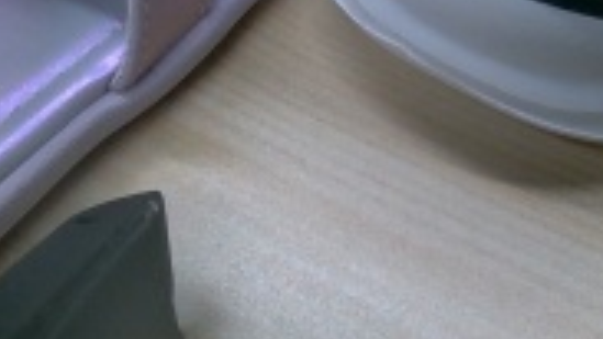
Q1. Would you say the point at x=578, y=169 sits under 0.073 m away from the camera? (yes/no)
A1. No.

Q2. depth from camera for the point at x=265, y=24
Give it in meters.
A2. About 0.130 m from the camera.

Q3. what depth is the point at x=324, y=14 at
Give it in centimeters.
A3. 12.9 cm from the camera.

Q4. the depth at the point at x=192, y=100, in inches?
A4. It's roughly 4.9 in from the lens.

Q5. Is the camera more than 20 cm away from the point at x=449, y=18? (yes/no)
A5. No.

